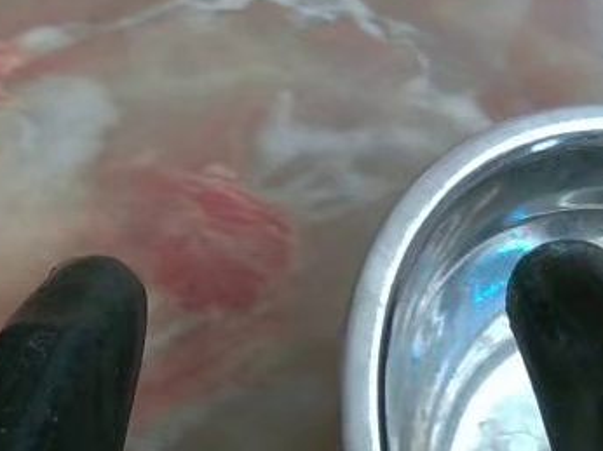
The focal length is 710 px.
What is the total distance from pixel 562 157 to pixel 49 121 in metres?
0.124

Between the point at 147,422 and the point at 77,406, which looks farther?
the point at 147,422

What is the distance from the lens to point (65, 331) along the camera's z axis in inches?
2.96

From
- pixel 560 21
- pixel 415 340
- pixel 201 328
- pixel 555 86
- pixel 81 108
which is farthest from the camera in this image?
pixel 560 21

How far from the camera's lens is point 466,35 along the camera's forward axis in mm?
238

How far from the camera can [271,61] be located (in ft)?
0.693

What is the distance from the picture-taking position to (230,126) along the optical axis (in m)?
0.191

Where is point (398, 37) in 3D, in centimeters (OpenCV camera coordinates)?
(3.1, -6.0, 23.1)

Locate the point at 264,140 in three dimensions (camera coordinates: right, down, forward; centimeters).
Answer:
(-1.0, -2.3, 19.0)

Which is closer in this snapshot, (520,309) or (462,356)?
(520,309)

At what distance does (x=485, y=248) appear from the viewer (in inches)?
5.39

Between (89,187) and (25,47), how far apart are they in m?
0.056

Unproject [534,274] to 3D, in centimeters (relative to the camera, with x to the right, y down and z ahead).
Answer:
(3.3, 0.7, 10.0)

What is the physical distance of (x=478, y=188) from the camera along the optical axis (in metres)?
0.130

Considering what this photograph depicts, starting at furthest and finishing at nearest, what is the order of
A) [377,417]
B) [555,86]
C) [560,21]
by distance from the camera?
[560,21], [555,86], [377,417]

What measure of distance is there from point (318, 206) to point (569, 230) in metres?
0.060

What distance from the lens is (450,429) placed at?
13.5cm

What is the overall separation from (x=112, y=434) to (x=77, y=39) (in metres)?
0.149

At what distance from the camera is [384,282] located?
0.108 meters

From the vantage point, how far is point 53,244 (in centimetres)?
15.7

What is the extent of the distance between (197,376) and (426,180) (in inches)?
2.38

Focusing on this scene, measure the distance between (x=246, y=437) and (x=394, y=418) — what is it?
0.044 metres

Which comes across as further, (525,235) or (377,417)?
(525,235)
